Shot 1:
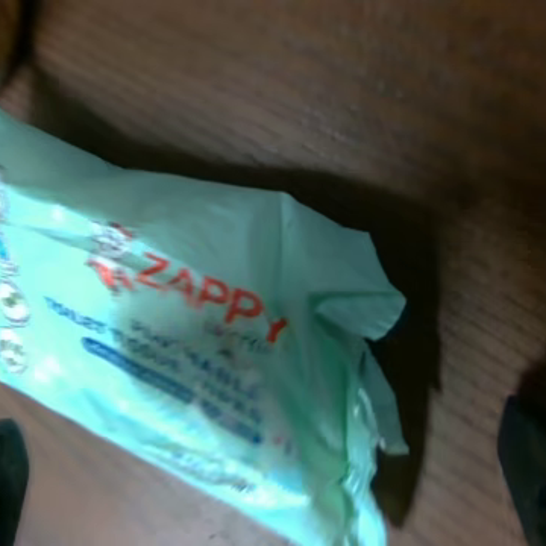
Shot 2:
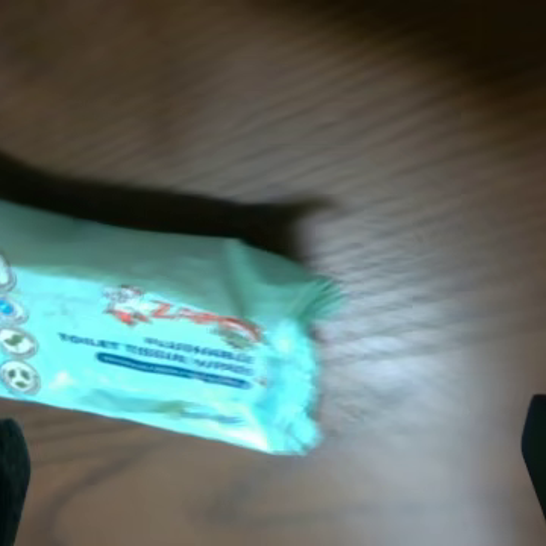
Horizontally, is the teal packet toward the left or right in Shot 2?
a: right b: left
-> b
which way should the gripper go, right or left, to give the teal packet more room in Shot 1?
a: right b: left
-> a
